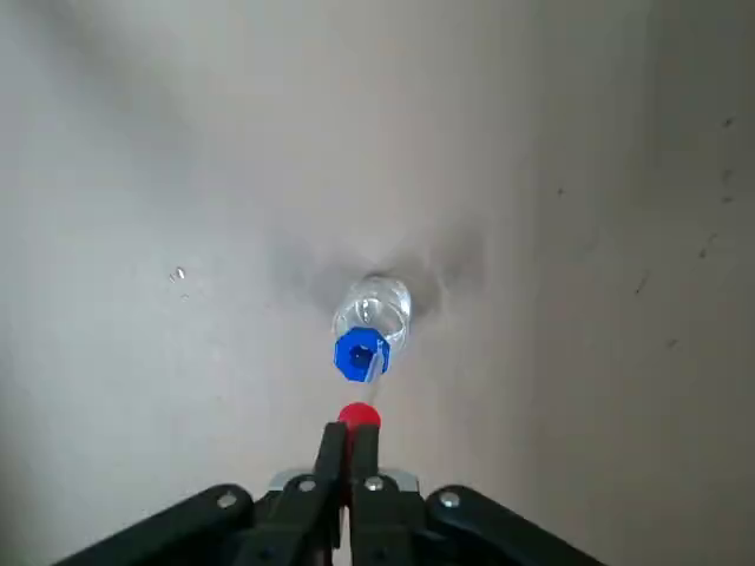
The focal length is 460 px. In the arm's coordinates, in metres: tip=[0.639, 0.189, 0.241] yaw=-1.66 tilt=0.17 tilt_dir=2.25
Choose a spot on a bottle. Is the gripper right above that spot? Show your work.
Bottle: at (371, 321)
Spot straight below the gripper: (400, 296)
Gap right in the image ≈ -0.016 m
Gap up in the image ≈ -0.004 m
Image right, in the arm's axes = (cos(yaw), sin(yaw)) = (cos(-1.66), sin(-1.66)) = (-0.089, -0.996)
Image up, in the arm's axes = (-sin(yaw), cos(yaw)) = (0.996, -0.089)
Move = gap right × image right + gap up × image up = -0.016 × (-0.089, -0.996) + (-0.004) × (0.996, -0.089) = (-0.003, 0.016) m
New position = tip + move = (0.639, 0.189) + (-0.003, 0.016) = (0.636, 0.205) m
Distance to move = √((-0.003)² + 0.016²) = 0.016 m
Lined up (within 0.02 m)? 0.016 < 0.02, so yes
